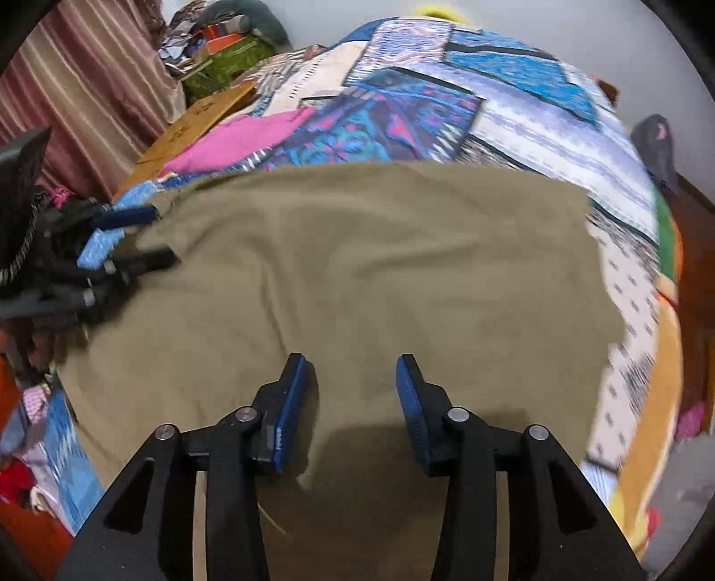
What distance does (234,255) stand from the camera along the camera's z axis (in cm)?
15.9

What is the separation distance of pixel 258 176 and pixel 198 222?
6.2 centimetres

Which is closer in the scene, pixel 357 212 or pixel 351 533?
pixel 351 533

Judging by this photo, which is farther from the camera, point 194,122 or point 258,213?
point 194,122

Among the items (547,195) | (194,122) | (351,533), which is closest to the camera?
(351,533)

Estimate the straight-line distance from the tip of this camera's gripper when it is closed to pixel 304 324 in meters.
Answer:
0.033

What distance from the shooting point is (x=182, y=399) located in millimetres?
115

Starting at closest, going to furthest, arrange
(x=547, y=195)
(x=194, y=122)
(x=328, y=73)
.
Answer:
1. (x=547, y=195)
2. (x=328, y=73)
3. (x=194, y=122)

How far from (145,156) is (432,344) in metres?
1.021

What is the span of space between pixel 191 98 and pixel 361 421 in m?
1.992

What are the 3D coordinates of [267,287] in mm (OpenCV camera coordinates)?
(-45, -5, 145)

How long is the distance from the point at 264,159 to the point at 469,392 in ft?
0.998

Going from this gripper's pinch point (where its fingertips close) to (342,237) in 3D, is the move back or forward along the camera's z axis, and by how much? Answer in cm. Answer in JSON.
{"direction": "forward", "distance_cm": 2.8}

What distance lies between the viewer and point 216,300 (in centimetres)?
14.4

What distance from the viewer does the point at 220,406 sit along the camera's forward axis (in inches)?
4.48

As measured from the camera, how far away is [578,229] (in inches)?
5.13

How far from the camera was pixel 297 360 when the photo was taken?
109 mm

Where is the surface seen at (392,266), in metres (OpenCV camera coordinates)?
(0.023, -0.016, 0.146)

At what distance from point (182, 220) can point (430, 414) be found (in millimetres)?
212

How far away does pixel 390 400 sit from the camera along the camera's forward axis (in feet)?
0.371

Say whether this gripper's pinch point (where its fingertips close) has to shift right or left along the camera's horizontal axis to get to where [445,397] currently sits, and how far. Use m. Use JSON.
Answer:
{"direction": "right", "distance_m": 0.031}

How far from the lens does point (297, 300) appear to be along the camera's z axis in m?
0.141

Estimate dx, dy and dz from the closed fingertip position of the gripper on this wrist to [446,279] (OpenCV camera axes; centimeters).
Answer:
(5.0, -4.5, 1.1)

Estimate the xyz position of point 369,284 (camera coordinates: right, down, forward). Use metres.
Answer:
(0.010, -0.006, 0.144)

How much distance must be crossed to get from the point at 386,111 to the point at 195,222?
0.207 m

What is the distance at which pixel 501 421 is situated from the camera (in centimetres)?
10.6

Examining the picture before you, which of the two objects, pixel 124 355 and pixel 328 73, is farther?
pixel 328 73
